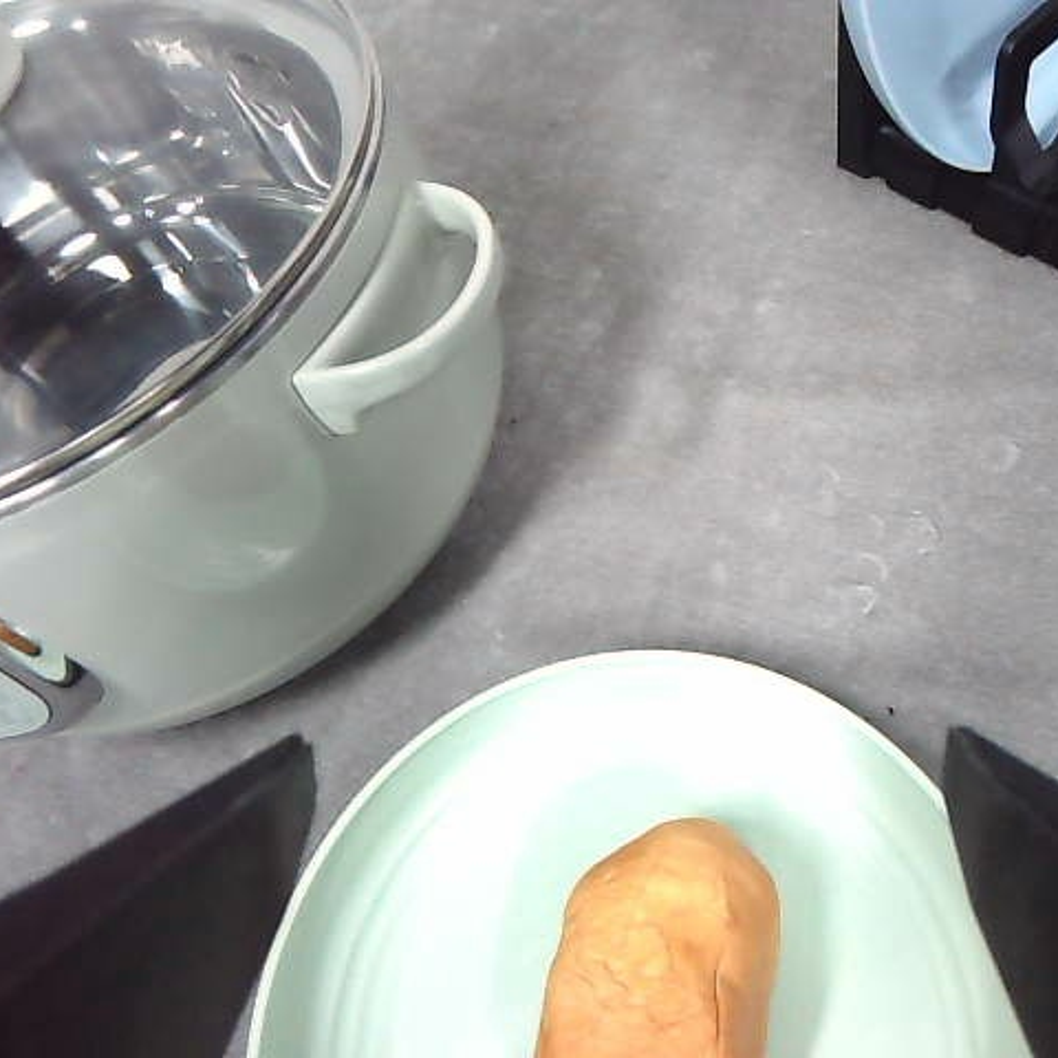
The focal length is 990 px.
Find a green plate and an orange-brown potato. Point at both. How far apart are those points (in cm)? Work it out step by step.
Green plate: at (448, 849), depth ≈ 29.8 cm
Orange-brown potato: at (657, 946), depth ≈ 22.6 cm
Gap across the image ≈ 6.0 cm
Depth gap = 29.8 - 22.6 = 7.2 cm
Distance = √(gap across the image² + depth gap²) = √(6.0² + 7.2²) = 9.4 cm
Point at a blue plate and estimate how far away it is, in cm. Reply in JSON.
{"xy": [942, 80], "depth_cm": 36.9}
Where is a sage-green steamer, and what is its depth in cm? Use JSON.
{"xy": [236, 488], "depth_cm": 25.3}
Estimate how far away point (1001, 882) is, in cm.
11.0
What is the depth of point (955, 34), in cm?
36.6
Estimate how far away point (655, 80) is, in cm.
48.0
